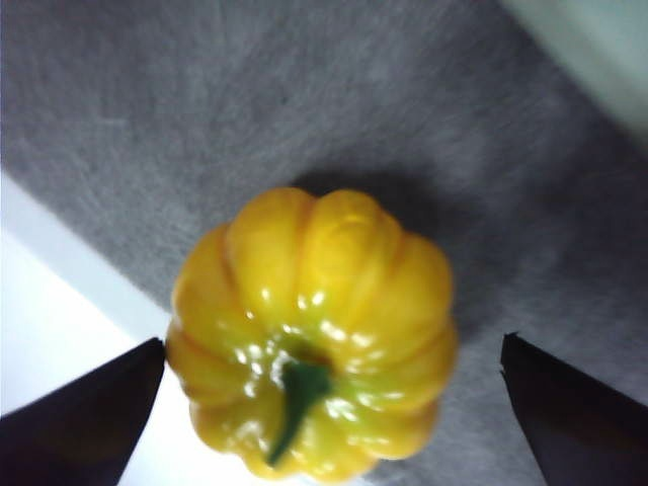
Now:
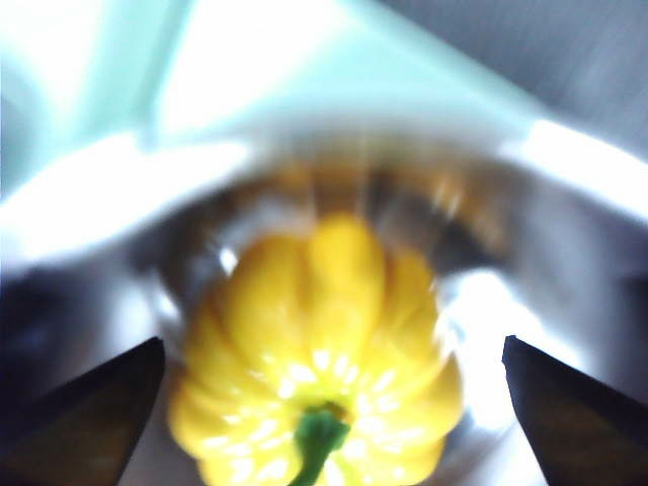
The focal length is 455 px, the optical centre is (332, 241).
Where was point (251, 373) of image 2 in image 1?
moved
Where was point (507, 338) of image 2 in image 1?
on the gripper
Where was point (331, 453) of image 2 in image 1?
moved
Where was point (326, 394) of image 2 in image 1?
moved
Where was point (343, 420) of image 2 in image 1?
moved
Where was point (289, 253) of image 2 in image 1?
moved
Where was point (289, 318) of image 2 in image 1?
moved
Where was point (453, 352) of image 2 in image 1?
moved
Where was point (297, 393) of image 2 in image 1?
moved
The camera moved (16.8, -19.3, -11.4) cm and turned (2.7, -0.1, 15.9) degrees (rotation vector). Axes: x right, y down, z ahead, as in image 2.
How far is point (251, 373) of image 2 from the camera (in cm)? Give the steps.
Same point in image 1: it moved, so can't triangulate
Estimated depth ~ 11.1 cm
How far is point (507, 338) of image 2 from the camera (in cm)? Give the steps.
Same point in image 1: it moves with the camera, so can't triangulate
Estimated depth ~ 11.9 cm
